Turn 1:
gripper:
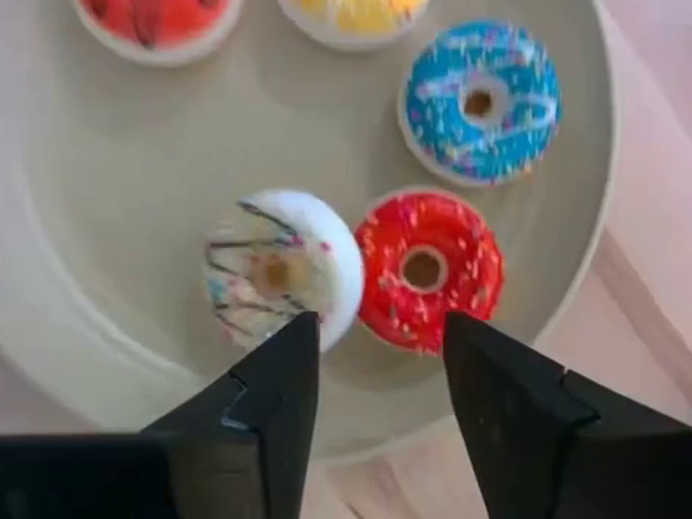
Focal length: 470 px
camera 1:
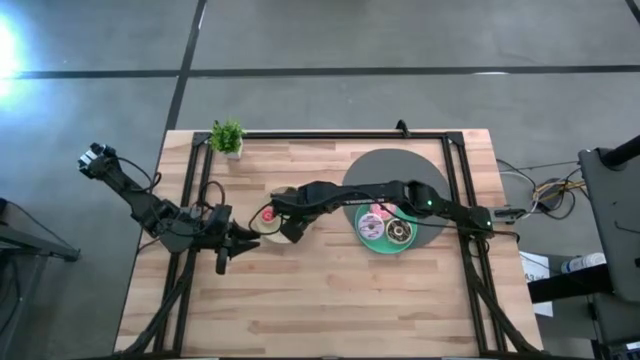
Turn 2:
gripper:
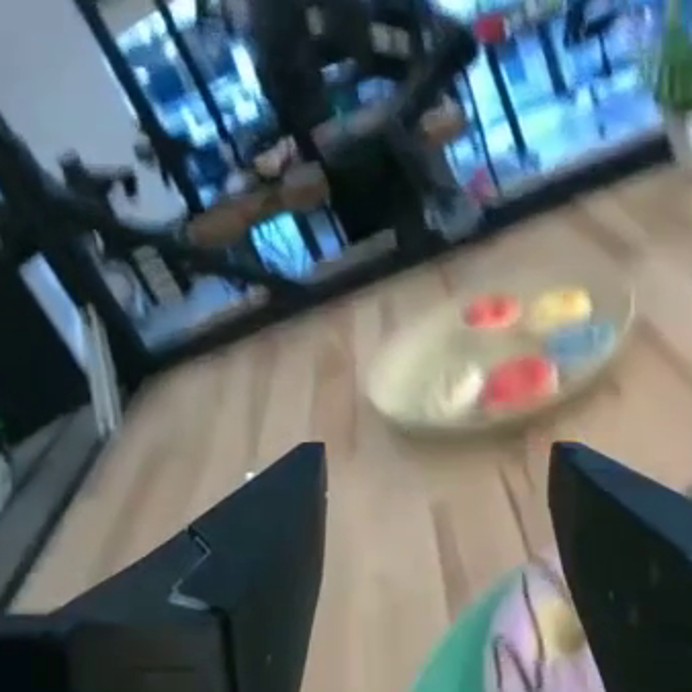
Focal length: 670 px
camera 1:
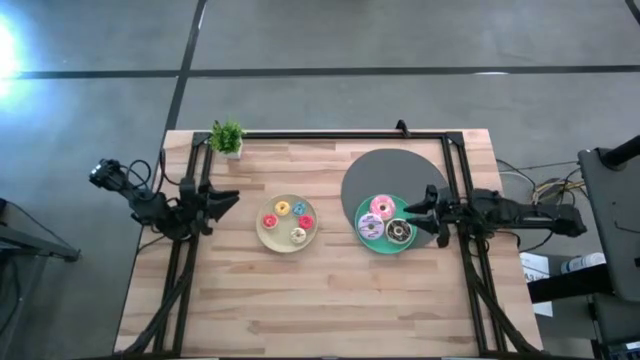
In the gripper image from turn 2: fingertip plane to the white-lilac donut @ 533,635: 3.6 in
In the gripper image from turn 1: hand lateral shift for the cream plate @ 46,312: left: 4.1 in
